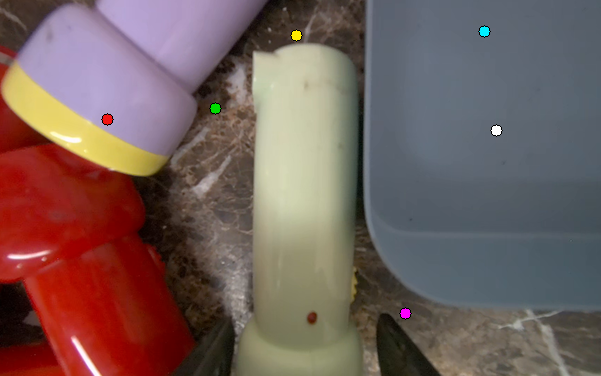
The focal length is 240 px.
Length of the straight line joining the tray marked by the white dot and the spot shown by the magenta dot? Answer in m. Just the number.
0.083

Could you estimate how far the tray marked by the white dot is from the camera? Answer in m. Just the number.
0.098

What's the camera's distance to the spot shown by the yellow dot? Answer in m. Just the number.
0.103

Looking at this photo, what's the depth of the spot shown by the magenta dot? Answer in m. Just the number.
0.106

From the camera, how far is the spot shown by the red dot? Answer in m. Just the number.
0.069

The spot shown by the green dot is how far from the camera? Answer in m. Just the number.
0.107

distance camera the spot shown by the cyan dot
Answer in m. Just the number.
0.096

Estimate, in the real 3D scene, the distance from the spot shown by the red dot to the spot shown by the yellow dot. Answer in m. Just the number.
0.076

